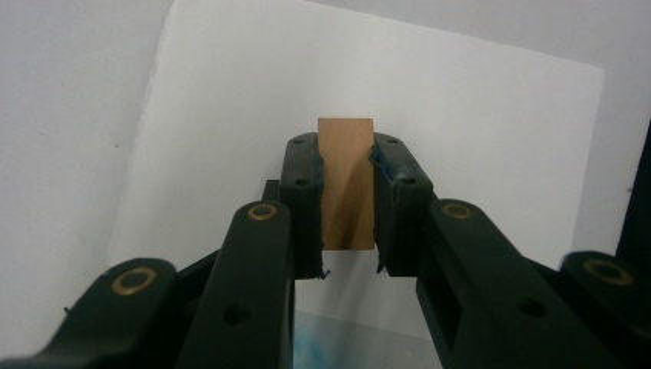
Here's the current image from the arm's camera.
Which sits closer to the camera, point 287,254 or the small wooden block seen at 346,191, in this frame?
Comparing point 287,254 and the small wooden block seen at 346,191, the smaller distance from the camera belongs to point 287,254.

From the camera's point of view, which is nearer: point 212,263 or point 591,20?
In this photo, of point 212,263 and point 591,20, the one closer to the camera is point 212,263.

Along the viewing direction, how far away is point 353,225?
From the lens, point 353,225 is about 99 mm away.

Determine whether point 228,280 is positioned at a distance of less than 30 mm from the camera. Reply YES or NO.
NO.

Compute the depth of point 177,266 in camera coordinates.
Point 177,266 has a depth from the camera of 109 mm.

